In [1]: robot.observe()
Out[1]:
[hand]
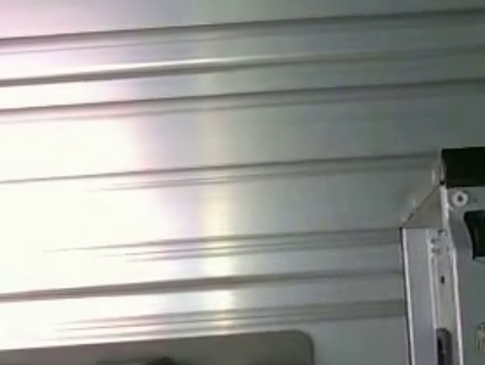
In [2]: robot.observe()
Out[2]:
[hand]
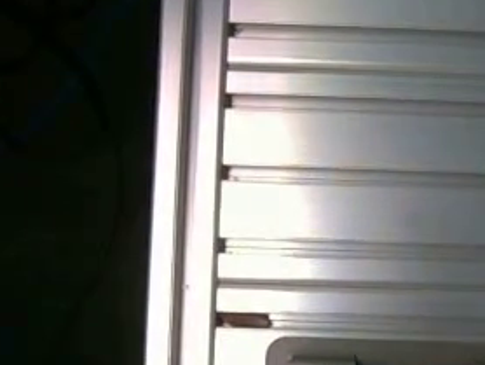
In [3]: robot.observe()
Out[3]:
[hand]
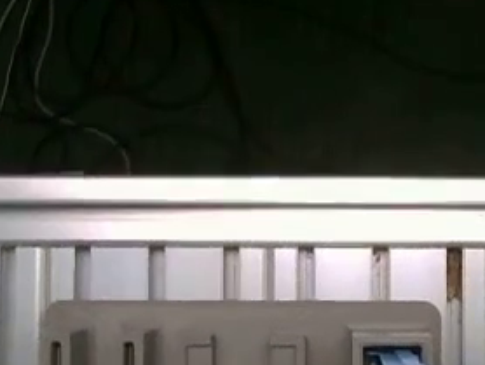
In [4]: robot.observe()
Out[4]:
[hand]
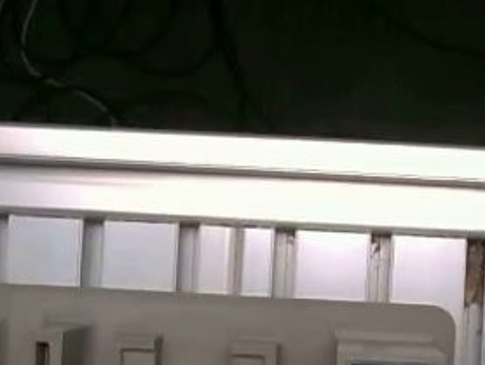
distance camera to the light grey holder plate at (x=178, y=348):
27.9 centimetres
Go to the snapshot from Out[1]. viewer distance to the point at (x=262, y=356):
36.4 centimetres
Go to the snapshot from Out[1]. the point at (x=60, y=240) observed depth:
39.6 centimetres
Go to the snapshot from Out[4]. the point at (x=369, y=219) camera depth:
28.3 centimetres
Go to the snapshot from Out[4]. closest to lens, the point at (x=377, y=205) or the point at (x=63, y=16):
the point at (x=377, y=205)
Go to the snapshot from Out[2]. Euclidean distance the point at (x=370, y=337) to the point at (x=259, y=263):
7.3 centimetres
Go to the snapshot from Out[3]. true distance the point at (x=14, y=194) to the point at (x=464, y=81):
96.0 centimetres
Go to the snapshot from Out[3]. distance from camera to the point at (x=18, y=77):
132.4 centimetres
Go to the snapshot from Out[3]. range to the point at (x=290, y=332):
35.2 centimetres
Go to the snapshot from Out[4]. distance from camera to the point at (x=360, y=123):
112.0 centimetres
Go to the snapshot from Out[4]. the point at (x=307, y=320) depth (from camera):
27.4 centimetres
